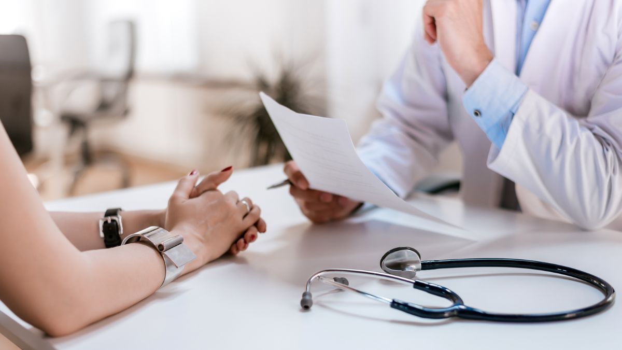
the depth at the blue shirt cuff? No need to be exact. Around 4ft
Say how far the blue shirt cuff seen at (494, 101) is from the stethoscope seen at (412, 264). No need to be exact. Around 1ft
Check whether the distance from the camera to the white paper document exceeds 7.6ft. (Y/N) N
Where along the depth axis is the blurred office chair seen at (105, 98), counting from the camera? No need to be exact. Around 13ft
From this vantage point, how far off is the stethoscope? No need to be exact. Around 3ft
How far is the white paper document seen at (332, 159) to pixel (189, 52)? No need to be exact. Around 11ft
